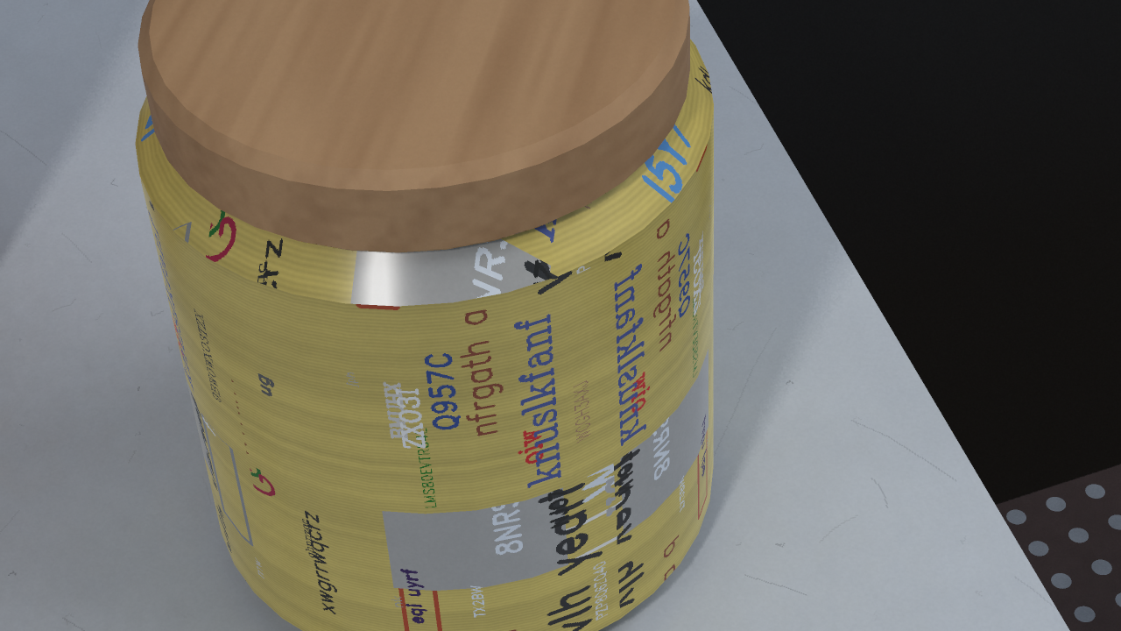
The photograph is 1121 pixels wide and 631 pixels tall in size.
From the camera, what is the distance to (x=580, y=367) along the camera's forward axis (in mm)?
327

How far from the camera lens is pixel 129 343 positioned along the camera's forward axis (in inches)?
17.11

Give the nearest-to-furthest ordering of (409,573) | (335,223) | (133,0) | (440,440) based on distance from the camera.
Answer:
(335,223) < (440,440) < (409,573) < (133,0)

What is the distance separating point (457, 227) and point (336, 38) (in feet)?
0.12

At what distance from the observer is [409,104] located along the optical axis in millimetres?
310

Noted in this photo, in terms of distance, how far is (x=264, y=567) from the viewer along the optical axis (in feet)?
1.21

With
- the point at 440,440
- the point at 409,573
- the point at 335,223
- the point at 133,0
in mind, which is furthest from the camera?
the point at 133,0

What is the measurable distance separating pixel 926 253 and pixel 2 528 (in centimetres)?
86.1

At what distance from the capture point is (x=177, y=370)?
42.8cm

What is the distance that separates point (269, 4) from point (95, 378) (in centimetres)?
12.4

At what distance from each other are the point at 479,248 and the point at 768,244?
14.7 centimetres

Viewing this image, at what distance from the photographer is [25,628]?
38.3cm

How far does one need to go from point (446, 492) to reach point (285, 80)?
0.221 feet

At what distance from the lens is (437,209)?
0.30 meters

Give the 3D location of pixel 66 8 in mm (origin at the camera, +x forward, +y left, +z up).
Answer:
(518, 115, 72)

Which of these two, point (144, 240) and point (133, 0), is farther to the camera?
point (133, 0)

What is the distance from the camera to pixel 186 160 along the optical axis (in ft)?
1.03

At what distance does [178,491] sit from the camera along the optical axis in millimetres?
405

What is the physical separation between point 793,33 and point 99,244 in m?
0.66

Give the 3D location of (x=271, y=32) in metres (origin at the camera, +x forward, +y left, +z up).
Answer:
(0.324, 0.042, 0.041)

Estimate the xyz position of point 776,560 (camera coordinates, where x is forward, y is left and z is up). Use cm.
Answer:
(38.7, -3.8, -4.3)

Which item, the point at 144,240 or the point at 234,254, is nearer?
the point at 234,254

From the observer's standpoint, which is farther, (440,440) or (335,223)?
(440,440)
